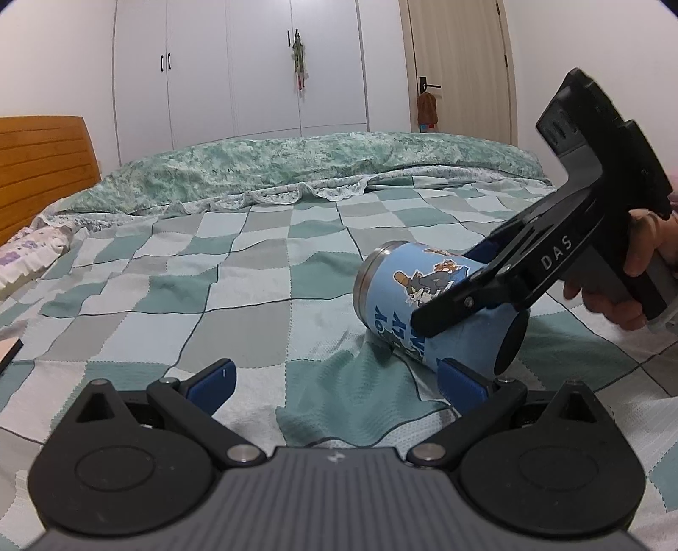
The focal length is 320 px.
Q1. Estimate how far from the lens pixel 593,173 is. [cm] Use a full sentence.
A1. The estimated depth of pixel 593,173 from the camera is 12.8 centimetres.

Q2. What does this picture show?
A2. A bedroom seen from a gripper's camera, where a hand-held black gripper reaches in from the right to a blue cartoon-decorated cup lying on a bed, with white cupboards and a wooden door behind.

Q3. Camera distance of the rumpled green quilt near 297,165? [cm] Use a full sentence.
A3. From where the picture was taken, the rumpled green quilt near 297,165 is about 88.5 centimetres away.

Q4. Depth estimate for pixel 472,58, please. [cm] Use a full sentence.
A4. Measured from the camera, pixel 472,58 is 175.2 centimetres away.

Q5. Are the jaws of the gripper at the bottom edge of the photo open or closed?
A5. They are open.

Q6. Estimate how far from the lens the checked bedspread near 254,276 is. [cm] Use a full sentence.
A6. The checked bedspread near 254,276 appears at a camera distance of 39.4 centimetres.

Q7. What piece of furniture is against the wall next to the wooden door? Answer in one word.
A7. Wardrobe

